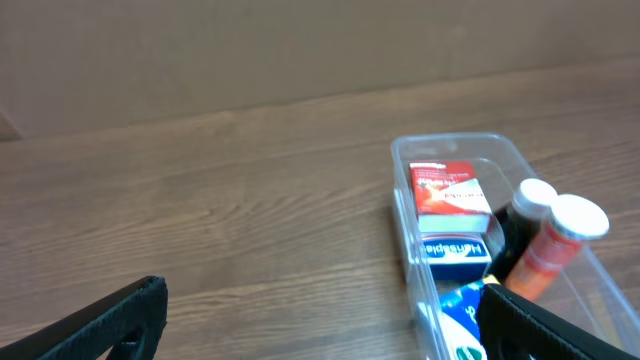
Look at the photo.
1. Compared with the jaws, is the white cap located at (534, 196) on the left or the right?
I'm going with right.
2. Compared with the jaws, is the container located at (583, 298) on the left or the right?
I'm going with right.
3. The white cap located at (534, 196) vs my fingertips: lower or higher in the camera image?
The white cap located at (534, 196) is higher in the camera image.
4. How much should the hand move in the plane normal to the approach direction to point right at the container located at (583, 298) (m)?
Shift 0.218 metres right and 0.133 metres down.
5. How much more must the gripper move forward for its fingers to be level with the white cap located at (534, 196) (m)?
Approximately 0.170 metres.
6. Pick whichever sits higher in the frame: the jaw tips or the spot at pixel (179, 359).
The jaw tips are higher in the frame.
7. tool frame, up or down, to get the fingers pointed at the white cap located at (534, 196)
Move down.
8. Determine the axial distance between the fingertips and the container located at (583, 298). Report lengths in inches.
5.0 inches or so.
